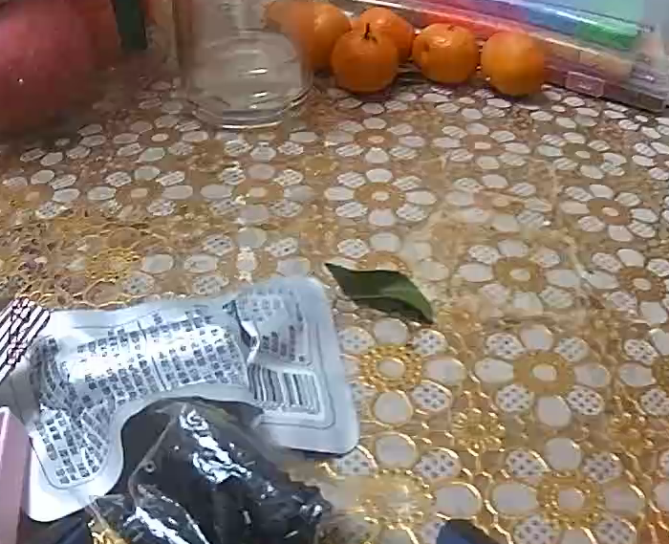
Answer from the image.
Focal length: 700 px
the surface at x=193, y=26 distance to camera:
30.5 centimetres
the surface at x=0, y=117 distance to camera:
30.7 centimetres
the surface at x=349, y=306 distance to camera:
23.8 centimetres
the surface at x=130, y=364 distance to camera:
19.0 centimetres
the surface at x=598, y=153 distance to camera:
32.6 centimetres
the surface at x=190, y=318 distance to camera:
20.9 centimetres
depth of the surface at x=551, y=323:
23.7 centimetres
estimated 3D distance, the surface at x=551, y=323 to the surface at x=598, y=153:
12.8 centimetres
